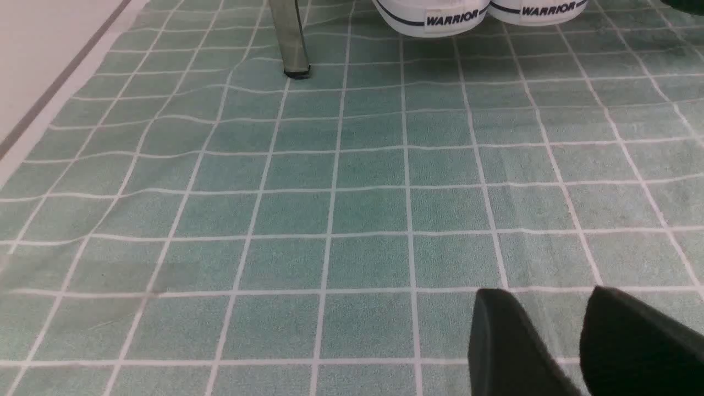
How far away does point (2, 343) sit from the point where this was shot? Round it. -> Approximately 0.26m.
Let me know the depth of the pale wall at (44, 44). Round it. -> Approximately 0.46m.
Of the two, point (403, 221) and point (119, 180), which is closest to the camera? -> Point (403, 221).
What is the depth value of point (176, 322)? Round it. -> Approximately 0.26m.
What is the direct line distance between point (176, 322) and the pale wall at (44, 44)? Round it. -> Approximately 0.34m.
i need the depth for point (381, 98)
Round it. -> Approximately 0.39m.
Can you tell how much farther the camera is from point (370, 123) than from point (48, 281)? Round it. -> Approximately 0.08m.
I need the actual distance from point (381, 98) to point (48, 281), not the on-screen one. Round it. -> Approximately 0.26m.
